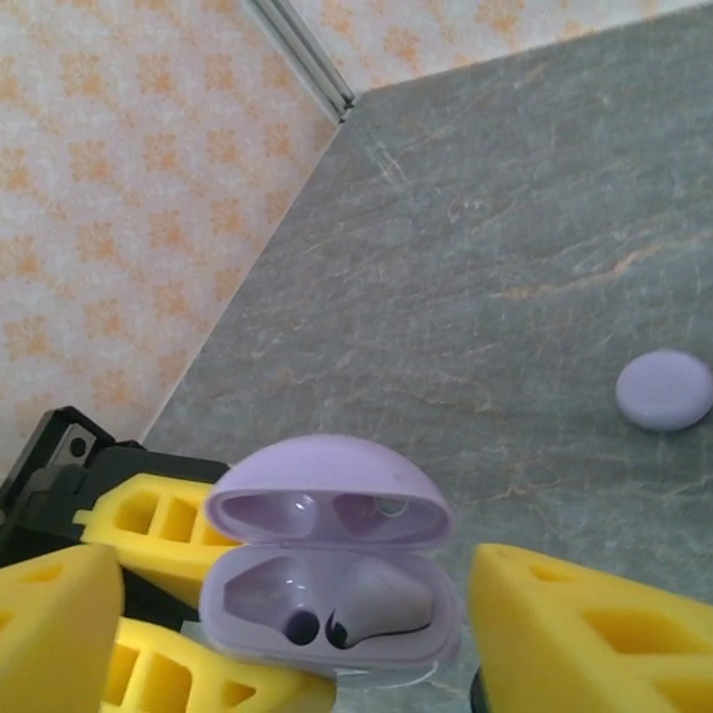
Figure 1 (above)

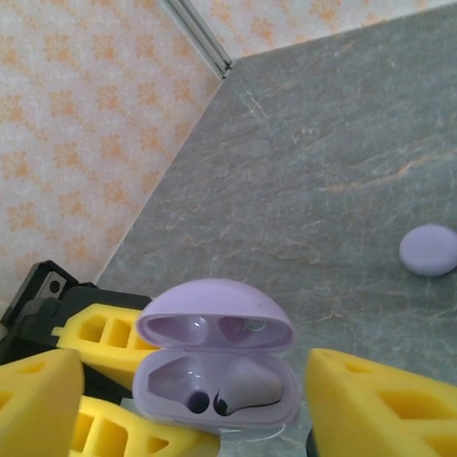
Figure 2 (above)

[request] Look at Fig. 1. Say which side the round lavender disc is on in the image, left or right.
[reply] right
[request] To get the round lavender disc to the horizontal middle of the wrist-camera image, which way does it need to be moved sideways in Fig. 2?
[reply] left
